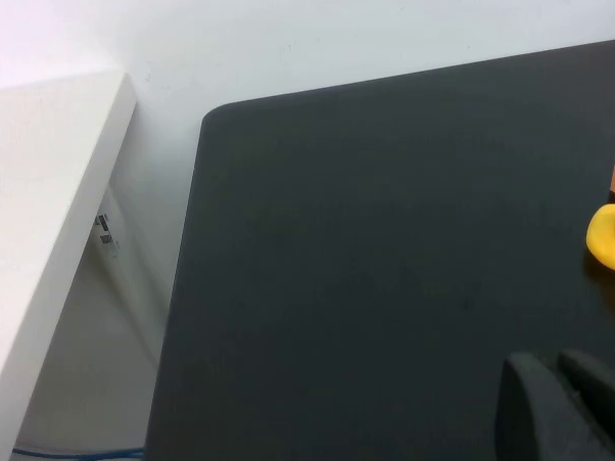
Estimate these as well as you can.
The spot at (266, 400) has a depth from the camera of 0.39 m.
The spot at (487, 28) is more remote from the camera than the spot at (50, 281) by 0.22 m.
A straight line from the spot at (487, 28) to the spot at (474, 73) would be 0.05 m long.
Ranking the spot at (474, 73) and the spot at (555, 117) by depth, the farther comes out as the spot at (474, 73).
